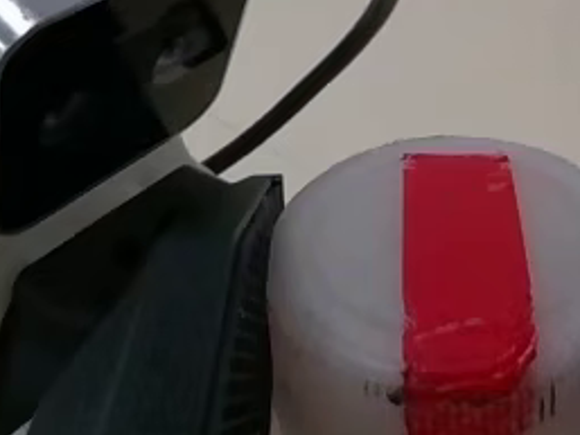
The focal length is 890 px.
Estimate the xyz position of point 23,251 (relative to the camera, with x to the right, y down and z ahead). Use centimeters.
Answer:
(-4.4, 0.5, 15.3)

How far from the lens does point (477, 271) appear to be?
0.081 meters

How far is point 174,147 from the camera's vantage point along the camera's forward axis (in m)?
0.172

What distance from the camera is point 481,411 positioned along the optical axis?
0.248ft

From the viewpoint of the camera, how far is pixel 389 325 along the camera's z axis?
79 millimetres

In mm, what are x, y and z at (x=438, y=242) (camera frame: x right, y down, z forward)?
(14, 2, 84)

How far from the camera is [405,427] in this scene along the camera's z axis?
0.255 feet

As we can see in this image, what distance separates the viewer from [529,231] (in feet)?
0.275

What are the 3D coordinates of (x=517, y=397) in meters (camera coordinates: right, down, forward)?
(0.019, 0.015, 0.075)

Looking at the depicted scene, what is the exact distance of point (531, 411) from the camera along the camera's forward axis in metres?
0.076

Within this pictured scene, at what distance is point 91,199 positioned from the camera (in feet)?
0.521

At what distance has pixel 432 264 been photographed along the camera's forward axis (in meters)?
0.082

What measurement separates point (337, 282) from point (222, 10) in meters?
0.060
